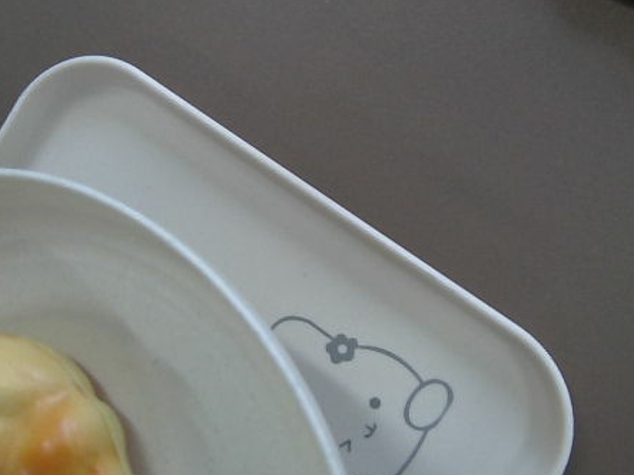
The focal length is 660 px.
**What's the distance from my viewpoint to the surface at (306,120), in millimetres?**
233 millimetres

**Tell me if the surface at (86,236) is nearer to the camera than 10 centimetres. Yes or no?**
no

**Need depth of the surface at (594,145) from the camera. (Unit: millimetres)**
212 millimetres

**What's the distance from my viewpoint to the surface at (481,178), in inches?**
8.6 inches

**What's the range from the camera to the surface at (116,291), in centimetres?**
19.6 centimetres

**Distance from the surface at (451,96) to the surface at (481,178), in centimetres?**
2.9 centimetres

